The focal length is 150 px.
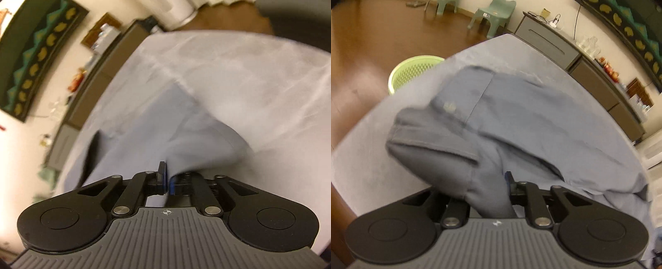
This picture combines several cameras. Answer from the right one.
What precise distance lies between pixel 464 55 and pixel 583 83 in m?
1.32

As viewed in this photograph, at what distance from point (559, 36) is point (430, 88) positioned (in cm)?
138.6

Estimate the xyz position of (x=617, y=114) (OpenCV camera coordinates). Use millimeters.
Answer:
(1234, -291, 1224)

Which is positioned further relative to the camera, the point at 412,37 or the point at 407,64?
the point at 412,37

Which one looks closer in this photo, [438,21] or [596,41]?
[596,41]

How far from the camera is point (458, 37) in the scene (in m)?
1.28

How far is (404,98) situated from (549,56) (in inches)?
56.54

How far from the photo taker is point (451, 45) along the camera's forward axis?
3.878ft

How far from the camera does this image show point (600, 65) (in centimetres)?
124.7

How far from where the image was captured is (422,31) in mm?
1132

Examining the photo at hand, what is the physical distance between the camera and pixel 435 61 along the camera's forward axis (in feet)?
1.82

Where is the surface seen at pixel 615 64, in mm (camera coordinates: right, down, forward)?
(1295, -864, 1183)

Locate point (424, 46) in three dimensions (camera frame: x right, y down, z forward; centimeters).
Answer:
(-61.4, -80.9, 102.8)

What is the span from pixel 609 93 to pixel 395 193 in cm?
167.1

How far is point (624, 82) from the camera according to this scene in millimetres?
1235

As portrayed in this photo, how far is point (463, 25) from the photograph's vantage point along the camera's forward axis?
1481mm

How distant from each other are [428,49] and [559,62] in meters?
1.19

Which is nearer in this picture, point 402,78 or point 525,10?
point 402,78

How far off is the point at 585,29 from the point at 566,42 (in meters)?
0.39

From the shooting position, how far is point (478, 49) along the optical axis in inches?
15.96

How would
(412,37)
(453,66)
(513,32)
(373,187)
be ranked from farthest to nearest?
(513,32)
(412,37)
(453,66)
(373,187)

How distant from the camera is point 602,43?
1.12 metres

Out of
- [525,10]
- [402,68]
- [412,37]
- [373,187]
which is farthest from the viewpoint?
[525,10]
